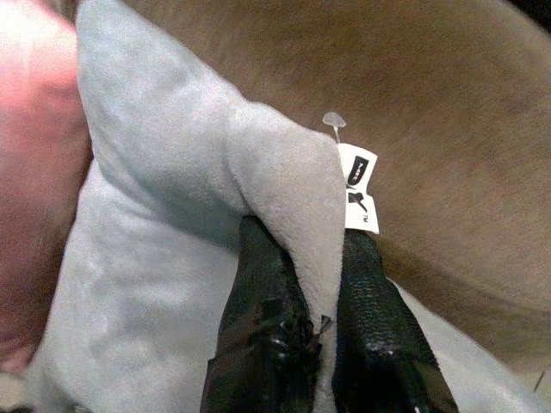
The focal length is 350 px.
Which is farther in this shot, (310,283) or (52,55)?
(52,55)

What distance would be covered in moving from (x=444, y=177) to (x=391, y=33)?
0.087 m

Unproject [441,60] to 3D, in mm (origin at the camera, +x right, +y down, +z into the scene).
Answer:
(95, -82, 200)

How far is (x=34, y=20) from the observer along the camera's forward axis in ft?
0.735

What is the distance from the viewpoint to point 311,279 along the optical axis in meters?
0.063

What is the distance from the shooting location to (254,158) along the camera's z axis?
0.079 metres

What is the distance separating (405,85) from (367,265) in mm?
158

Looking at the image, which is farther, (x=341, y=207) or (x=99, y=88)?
(x=99, y=88)

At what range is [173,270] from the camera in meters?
0.134

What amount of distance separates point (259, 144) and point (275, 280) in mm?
33

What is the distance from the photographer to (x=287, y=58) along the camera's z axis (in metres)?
0.185

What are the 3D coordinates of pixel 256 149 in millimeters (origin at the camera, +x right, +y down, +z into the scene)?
(-4, -13, 80)

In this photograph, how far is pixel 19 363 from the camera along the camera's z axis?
37.8 cm

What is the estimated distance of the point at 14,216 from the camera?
10.36 inches

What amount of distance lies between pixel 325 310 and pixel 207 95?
0.078 m

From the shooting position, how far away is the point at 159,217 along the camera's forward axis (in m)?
0.137

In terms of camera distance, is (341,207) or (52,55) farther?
(52,55)

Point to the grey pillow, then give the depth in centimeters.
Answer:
(173, 249), 13.5 centimeters
